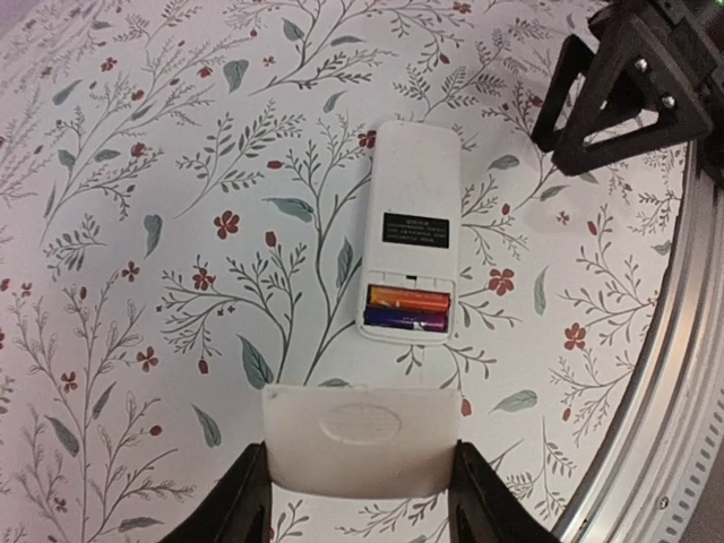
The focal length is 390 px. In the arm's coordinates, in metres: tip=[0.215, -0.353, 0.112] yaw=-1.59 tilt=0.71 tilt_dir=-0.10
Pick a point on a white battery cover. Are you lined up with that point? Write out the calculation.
White battery cover: at (362, 436)
Going straight down, the gripper lands at: (359, 465)
Offset right in the picture ~ 0.000 m
Offset up in the picture ~ 0.010 m
Picture right, in the arm's axes = (cos(yaw), sin(yaw)) = (cos(-1.59), sin(-1.59)) = (-0.019, -1.000)
Picture up, in the arm's axes = (-sin(yaw), cos(yaw)) = (1.000, -0.019)
Move = offset right * picture right + offset up * picture up = 0.000 * (-0.019, -1.000) + 0.010 * (1.000, -0.019) = (0.010, 0.000) m
Goal = tip + move = (0.215, -0.353) + (0.010, 0.000) = (0.225, -0.353) m
Length of the move = sqrt(0.010**2 + 0.000**2) = 0.010 m
Lined up (within 0.02 m)? 0.010 < 0.02, so yes
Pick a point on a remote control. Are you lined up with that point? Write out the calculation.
Remote control: at (413, 192)
Going straight down, the gripper lands at: (359, 465)
Offset right in the picture ~ 0.038 m
Offset up in the picture ~ 0.126 m
Picture right, in the arm's axes = (cos(yaw), sin(yaw)) = (cos(-1.59), sin(-1.59)) = (-0.019, -1.000)
Picture up, in the arm's axes = (-sin(yaw), cos(yaw)) = (1.000, -0.019)
Move = offset right * picture right + offset up * picture up = 0.038 * (-0.019, -1.000) + 0.126 * (1.000, -0.019) = (0.125, -0.040) m
Goal = tip + move = (0.215, -0.353) + (0.125, -0.040) = (0.340, -0.393) m
Length of the move = sqrt(0.125**2 + (-0.040)**2) = 0.131 m
Lined up (within 0.02 m)? 0.131 >= 0.02, so no
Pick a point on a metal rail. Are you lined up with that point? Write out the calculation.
Metal rail: at (679, 373)
Going straight down, the gripper lands at: (359, 465)
Offset right in the picture ~ 0.250 m
Offset up in the picture ~ 0.007 m
Picture right, in the arm's axes = (cos(yaw), sin(yaw)) = (cos(-1.59), sin(-1.59)) = (-0.019, -1.000)
Picture up, in the arm's axes = (-sin(yaw), cos(yaw)) = (1.000, -0.019)
Move = offset right * picture right + offset up * picture up = 0.250 * (-0.019, -1.000) + 0.007 * (1.000, -0.019) = (0.002, -0.250) m
Goal = tip + move = (0.215, -0.353) + (0.002, -0.250) = (0.217, -0.603) m
Length of the move = sqrt(0.002**2 + (-0.250)**2) = 0.250 m
Lined up (within 0.02 m)? 0.250 >= 0.02, so no
